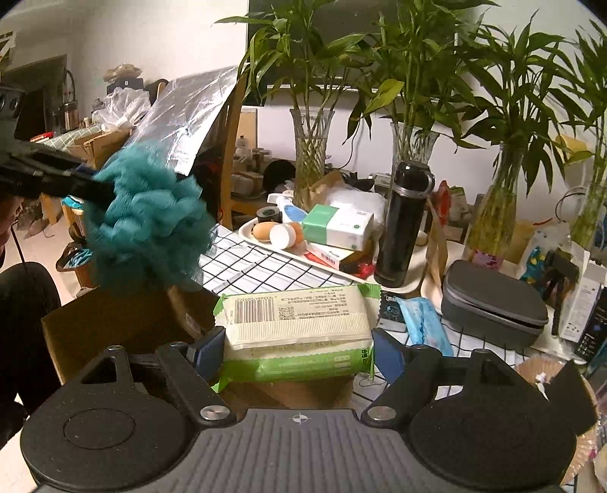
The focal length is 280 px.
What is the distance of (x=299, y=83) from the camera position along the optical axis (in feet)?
1.914

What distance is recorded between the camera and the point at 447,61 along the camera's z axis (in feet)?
1.309

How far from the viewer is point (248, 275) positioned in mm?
564

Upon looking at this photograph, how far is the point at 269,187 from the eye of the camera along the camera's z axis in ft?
3.648

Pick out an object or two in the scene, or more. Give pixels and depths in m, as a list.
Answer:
- cardboard box (113, 325): 0.273 m
- green-and-white tissue pack (299, 322): 0.132 m

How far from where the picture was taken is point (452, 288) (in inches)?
16.70

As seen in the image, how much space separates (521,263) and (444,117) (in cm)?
38.0

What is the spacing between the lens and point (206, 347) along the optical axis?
0.351 ft

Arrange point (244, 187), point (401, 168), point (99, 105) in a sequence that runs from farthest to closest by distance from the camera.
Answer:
1. point (99, 105)
2. point (244, 187)
3. point (401, 168)

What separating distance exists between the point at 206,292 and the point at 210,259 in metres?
0.366

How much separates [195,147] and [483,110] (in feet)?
2.414

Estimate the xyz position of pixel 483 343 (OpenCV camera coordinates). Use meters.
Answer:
(0.323, 0.141, 0.413)

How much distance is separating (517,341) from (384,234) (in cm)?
31.9

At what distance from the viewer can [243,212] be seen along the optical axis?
109.3cm

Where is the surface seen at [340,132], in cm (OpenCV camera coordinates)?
(17.6, -58.8, 116.6)

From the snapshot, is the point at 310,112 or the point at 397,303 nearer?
the point at 397,303

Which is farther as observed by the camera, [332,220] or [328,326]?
[332,220]

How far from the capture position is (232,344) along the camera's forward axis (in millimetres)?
125
